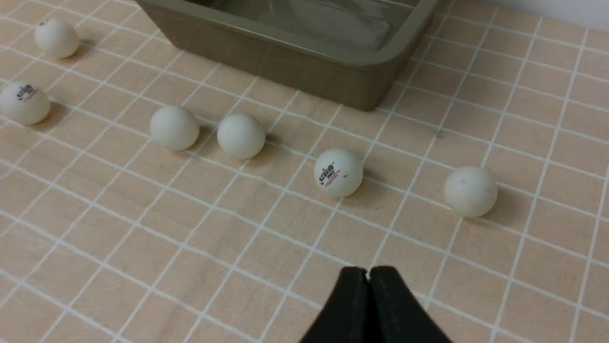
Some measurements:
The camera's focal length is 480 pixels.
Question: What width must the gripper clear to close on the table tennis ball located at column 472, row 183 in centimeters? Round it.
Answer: About 4 centimeters, judging by the image.

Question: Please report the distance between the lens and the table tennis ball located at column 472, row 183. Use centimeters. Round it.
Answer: Its depth is about 36 centimeters.

